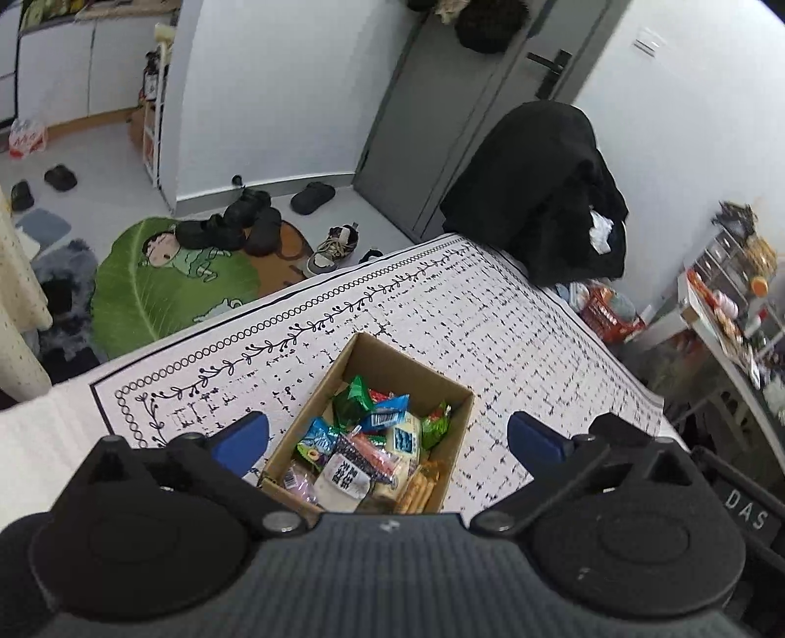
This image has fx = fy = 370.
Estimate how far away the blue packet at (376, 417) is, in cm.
40.6
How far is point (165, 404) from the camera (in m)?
0.35
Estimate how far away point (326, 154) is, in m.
1.49
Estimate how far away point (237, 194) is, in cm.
129.1
